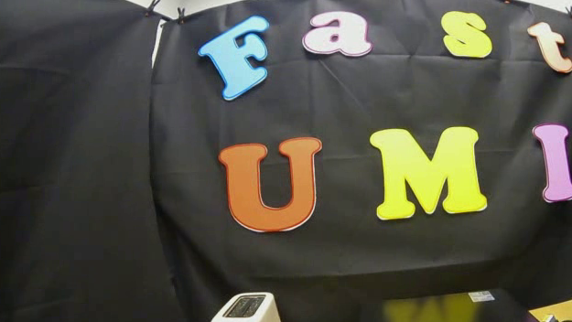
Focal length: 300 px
What distance separates the spot at column 166, row 107 from the camera?
a) 86.7 cm b) 26.5 cm c) 48.0 cm d) 14.7 cm
Answer: a) 86.7 cm
Given the spot at column 357, row 10 and the white toaster near column 245, row 318, return the one closer to the camera.
a) the white toaster near column 245, row 318 b) the spot at column 357, row 10
Answer: a) the white toaster near column 245, row 318
Give me the range from the camera to the spot at column 289, row 250.
a) 74.6 cm b) 162.7 cm
Answer: a) 74.6 cm
Could you estimate how far the spot at column 138, row 70 is from the camera?
a) 46.2 cm b) 80.3 cm
Answer: b) 80.3 cm
In three-dimensional space, how far apart are the spot at column 229, row 44 and the white toaster near column 245, row 318?
a) 166.2 cm b) 88.2 cm
Answer: b) 88.2 cm
Distance of the spot at column 229, row 44 from the lens?
a) 193.1 cm b) 88.5 cm c) 130.7 cm
Answer: b) 88.5 cm
